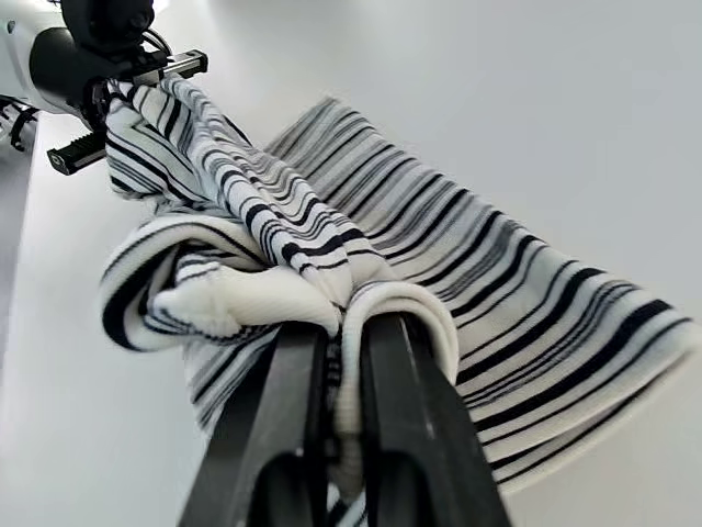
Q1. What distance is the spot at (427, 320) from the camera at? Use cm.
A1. 7.8 centimetres.

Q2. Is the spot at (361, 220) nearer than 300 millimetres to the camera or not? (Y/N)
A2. Y

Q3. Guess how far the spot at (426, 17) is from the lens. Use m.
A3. I'd say 0.264 metres.

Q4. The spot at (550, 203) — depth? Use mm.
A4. 144 millimetres from the camera.

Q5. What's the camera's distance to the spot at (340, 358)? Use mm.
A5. The spot at (340, 358) sits about 69 millimetres away.

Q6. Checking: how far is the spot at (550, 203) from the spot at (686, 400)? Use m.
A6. About 0.085 metres, straight-line.

